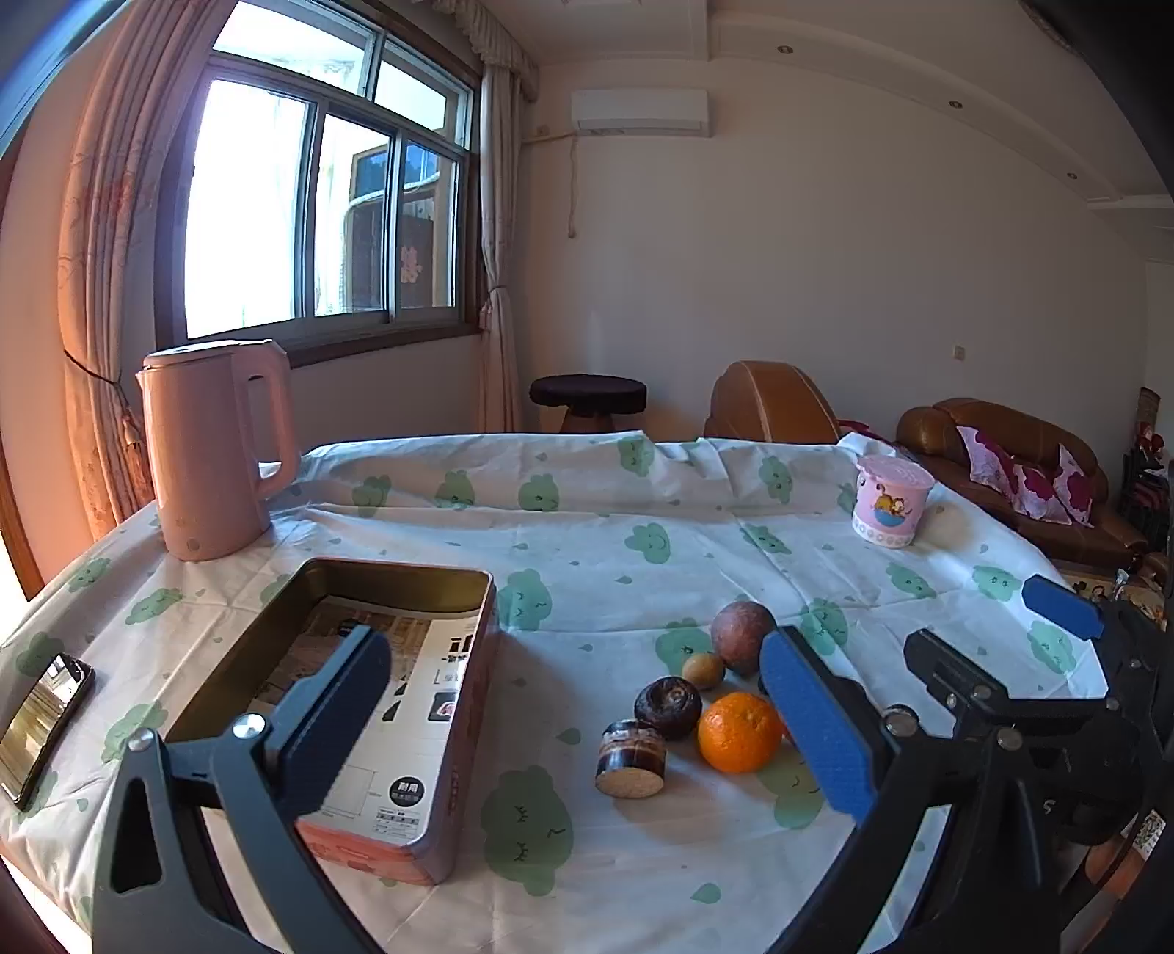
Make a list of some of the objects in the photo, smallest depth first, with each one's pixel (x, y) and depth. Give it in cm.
orange fruit: [741, 732]; 18.9 cm
small brown longan: [705, 671]; 24.9 cm
round reddish-brown fruit: [738, 631]; 25.0 cm
pink paper cup: [892, 494]; 39.8 cm
brown leather sofa: [751, 401]; 142.9 cm
black round stool: [591, 401]; 208.7 cm

